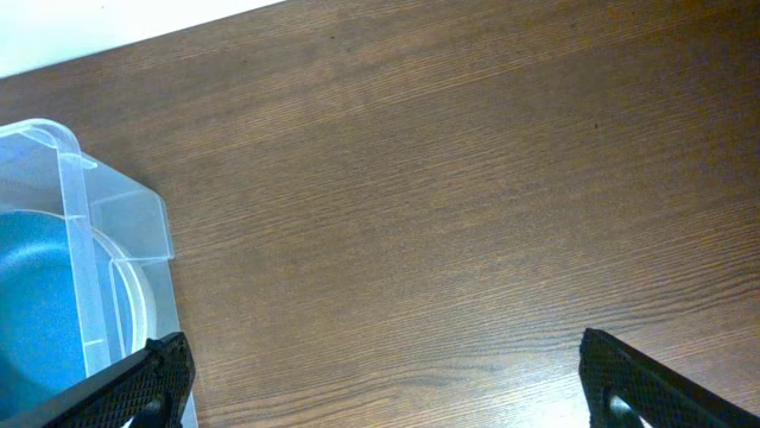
<question>How far are you from the blue bowl at (x=40, y=339)? Measure from the fingertips. Report lengths in cm.</question>
<answer>39 centimeters</answer>
